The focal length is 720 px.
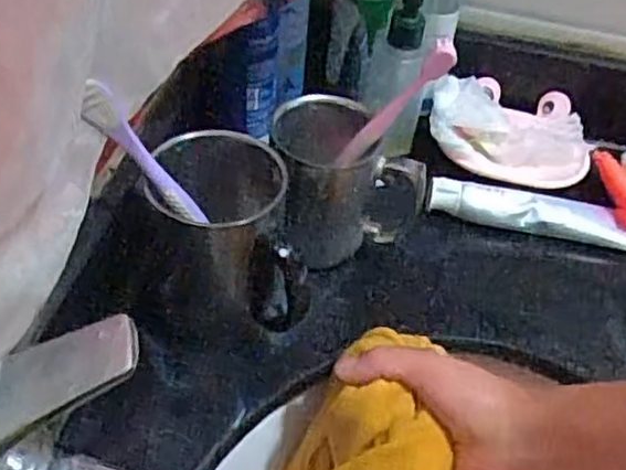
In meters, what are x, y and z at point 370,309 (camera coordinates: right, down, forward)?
(0.041, 0.054, 0.520)

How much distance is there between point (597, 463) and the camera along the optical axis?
1.235 feet

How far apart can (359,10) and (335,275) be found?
0.217 metres

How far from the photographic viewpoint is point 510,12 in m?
0.631

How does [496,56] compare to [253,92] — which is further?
[496,56]

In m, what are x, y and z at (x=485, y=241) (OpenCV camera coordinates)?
(0.138, 0.005, 0.576)

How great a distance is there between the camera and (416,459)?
1.329ft

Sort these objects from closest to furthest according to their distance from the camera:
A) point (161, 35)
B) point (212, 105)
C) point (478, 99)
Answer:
point (161, 35)
point (212, 105)
point (478, 99)

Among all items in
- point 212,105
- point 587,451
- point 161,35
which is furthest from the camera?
point 212,105

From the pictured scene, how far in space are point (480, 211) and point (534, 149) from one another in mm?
88

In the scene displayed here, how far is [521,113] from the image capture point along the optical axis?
2.145ft

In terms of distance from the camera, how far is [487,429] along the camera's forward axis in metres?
0.394

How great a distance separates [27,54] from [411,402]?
0.269 m

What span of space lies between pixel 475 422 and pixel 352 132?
0.725ft

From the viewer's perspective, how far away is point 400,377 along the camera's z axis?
1.363 feet

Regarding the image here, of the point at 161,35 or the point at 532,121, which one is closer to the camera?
the point at 161,35

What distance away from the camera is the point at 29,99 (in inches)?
11.99

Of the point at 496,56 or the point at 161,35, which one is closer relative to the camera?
the point at 161,35

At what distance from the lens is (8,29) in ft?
0.906

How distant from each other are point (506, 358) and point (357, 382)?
143mm

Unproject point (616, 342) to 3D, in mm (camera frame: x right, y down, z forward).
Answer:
(227, 80, 536)

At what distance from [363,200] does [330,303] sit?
78 mm

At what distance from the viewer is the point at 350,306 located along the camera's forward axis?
51.6 cm
